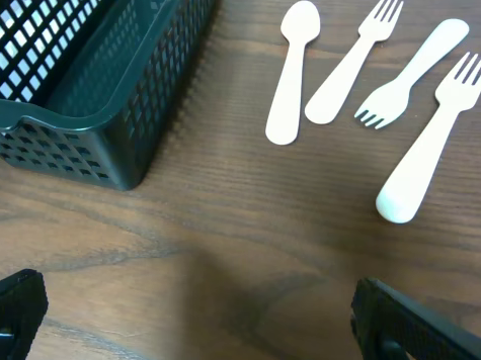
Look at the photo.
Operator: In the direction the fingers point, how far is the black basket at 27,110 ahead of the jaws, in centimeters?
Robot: About 6.9 centimeters, forward only.
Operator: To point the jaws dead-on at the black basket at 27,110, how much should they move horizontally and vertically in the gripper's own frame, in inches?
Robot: Move the gripper 2.9 inches to the left and 1.6 inches up.
